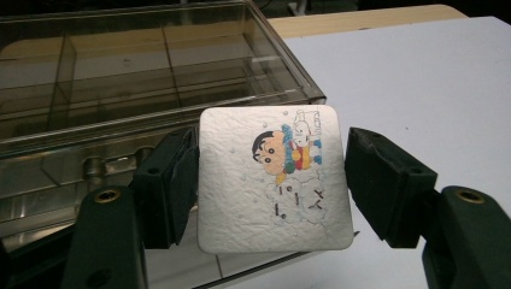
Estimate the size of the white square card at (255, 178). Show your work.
Physical size ≈ 5.3 cm
Endpoints: (199, 180), (345, 177)
Size in the image = √((345 − 199)² + (180 − 177)²) = 146 px
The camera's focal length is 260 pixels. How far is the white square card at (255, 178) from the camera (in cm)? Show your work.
Distance = focal length × physical size ÷ size in the image = 260 × 5.3 ÷ 146 = 9.4 cm
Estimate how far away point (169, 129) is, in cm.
13.3
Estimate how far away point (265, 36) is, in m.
0.194
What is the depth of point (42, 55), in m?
0.197
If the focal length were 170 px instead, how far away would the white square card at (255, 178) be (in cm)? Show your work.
Distance = focal length × physical size ÷ size in the image = 170 × 5.3 ÷ 146 = 6.2 cm
